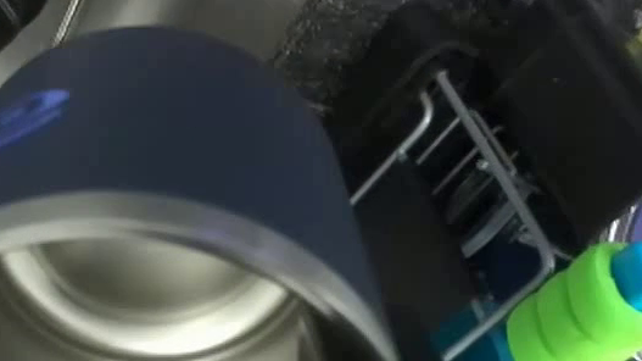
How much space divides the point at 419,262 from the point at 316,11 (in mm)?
136

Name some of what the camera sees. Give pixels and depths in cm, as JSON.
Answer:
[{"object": "mug", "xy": [158, 126], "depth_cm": 14.2}]

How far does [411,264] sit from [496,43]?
0.108 metres

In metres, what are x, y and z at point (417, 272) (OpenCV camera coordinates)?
(0.041, 0.041, 0.398)

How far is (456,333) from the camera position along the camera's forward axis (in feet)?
1.221

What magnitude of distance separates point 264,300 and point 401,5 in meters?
0.274

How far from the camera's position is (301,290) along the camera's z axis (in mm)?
126

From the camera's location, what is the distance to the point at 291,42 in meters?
0.458

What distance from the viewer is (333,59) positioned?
0.470 meters

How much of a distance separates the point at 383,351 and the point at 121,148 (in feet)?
0.161

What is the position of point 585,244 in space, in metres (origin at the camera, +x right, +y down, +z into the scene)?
(0.098, 0.025, 0.351)

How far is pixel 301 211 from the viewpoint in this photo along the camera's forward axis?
0.138m

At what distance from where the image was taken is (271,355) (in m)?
0.210

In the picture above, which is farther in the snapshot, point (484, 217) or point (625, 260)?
point (484, 217)

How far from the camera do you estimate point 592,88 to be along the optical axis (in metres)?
0.378

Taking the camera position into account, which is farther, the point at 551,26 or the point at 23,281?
the point at 551,26

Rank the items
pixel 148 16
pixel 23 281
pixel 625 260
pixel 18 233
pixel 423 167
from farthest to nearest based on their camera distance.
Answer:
pixel 148 16 → pixel 423 167 → pixel 625 260 → pixel 23 281 → pixel 18 233

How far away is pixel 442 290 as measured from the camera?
38.4 cm
